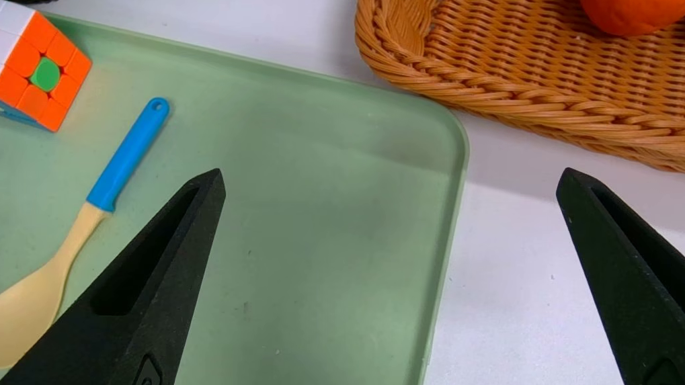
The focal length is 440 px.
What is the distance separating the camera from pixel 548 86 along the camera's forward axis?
0.283 meters

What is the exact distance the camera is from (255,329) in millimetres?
255

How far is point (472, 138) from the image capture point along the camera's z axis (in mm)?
287

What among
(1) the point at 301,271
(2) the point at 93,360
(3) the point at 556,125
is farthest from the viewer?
(1) the point at 301,271

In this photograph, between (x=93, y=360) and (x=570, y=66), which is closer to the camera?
(x=93, y=360)

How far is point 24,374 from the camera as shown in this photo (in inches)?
2.42

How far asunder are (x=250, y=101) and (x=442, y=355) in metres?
0.201

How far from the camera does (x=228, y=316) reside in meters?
0.257

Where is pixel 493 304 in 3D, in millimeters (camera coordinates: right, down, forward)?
(90, 67, 258)

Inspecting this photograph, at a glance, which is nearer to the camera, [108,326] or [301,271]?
[108,326]

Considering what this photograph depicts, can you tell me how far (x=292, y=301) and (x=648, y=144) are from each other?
0.201m

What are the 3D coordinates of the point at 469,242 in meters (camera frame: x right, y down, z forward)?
(0.079, 0.031, 0.268)

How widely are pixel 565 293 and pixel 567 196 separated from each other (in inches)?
6.86

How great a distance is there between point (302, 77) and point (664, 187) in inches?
9.71

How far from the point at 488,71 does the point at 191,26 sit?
20.8cm

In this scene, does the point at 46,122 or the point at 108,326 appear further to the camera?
the point at 46,122

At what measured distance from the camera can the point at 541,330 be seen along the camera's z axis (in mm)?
253

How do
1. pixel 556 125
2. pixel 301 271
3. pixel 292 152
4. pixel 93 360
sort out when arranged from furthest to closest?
1. pixel 292 152
2. pixel 301 271
3. pixel 556 125
4. pixel 93 360

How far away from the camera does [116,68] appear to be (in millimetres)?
303

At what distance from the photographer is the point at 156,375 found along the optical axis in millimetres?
77

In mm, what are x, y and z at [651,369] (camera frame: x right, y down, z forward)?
(56, 32, 76)

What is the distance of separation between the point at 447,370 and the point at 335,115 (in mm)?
172

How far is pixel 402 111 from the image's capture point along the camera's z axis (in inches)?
11.32
